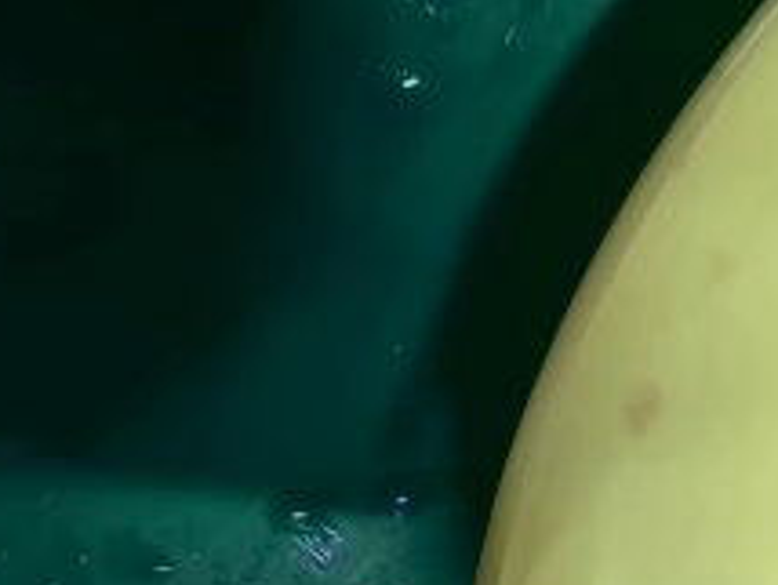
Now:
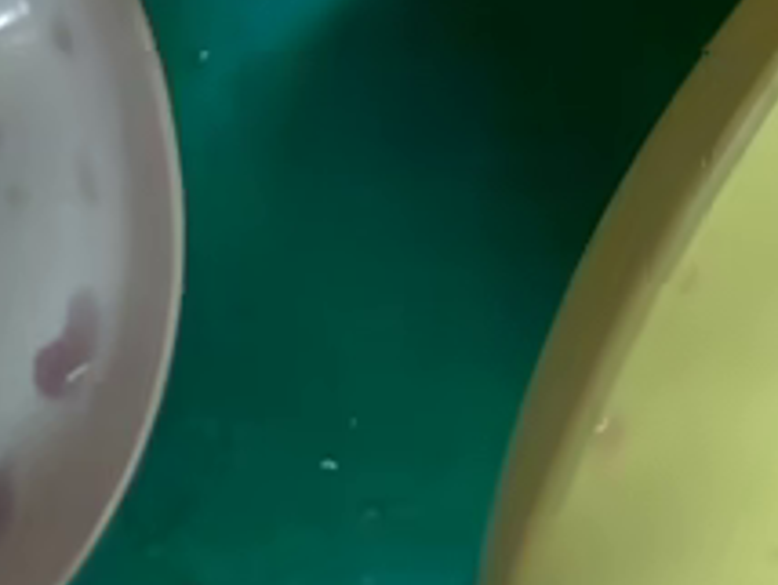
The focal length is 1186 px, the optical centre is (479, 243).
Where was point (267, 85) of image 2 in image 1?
out of view
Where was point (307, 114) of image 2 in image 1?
out of view
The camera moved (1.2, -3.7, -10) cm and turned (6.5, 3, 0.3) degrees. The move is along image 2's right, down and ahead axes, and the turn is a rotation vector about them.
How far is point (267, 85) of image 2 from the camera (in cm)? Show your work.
Same point in image 1: out of view, so can't triangulate
Depth ≈ 18.8 cm
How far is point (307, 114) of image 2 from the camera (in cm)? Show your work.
Same point in image 1: out of view, so can't triangulate
Depth ≈ 19.0 cm
